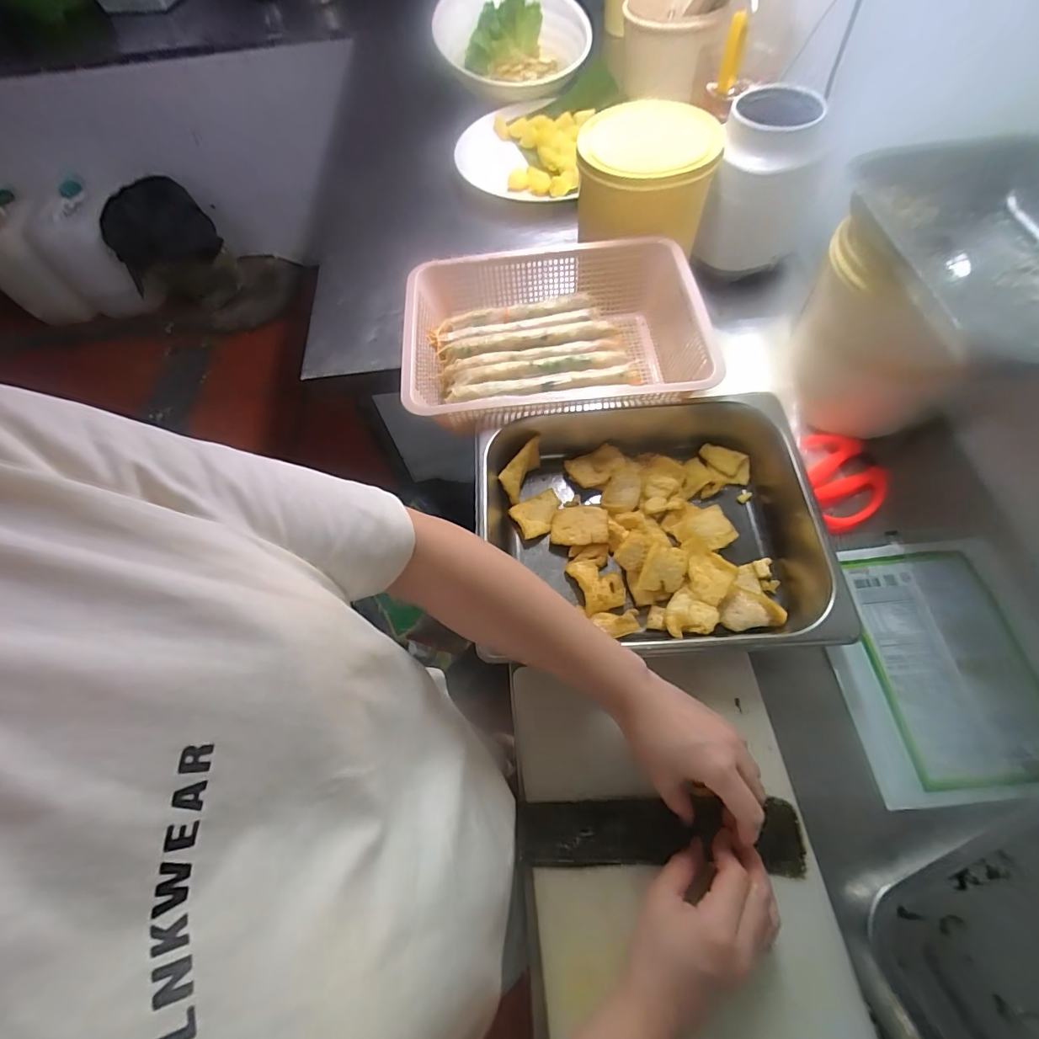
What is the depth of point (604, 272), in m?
0.542
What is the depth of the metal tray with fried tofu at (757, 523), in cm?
47.8
